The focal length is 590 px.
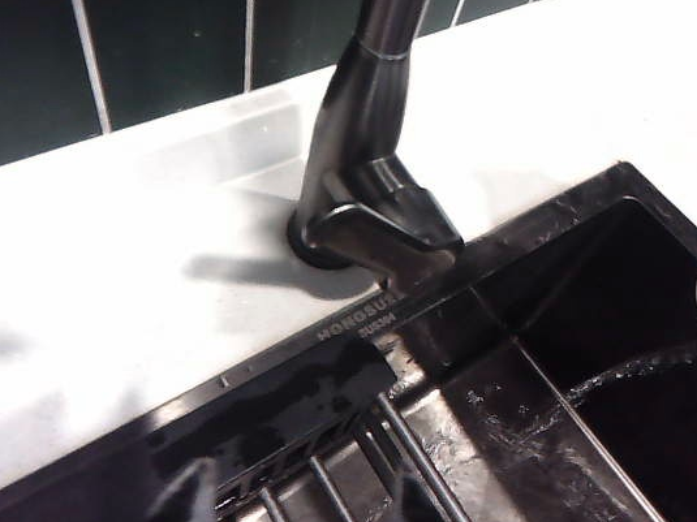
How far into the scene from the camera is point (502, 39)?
0.424 metres

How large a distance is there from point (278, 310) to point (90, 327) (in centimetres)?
9.3

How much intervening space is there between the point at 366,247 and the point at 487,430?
0.358m

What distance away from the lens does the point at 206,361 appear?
0.990 feet

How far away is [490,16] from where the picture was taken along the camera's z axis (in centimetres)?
41.3

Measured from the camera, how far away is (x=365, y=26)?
22.8 centimetres

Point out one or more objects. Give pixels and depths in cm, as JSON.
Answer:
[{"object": "wet sink", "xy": [560, 443], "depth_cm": 52.7}]

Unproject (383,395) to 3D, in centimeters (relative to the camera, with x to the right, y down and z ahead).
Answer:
(1.9, 7.1, 31.3)

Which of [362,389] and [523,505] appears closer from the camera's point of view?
[362,389]

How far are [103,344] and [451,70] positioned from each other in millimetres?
288

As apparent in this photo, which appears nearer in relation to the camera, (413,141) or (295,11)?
(295,11)

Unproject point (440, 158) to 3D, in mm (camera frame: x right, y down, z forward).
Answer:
(65, -72, 411)

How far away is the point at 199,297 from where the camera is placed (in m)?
0.319

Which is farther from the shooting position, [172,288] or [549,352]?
[549,352]

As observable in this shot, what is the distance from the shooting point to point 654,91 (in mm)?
495

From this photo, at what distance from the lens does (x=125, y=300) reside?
12.24 inches

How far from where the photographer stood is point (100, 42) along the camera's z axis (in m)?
0.255

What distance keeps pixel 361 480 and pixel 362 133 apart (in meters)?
0.214
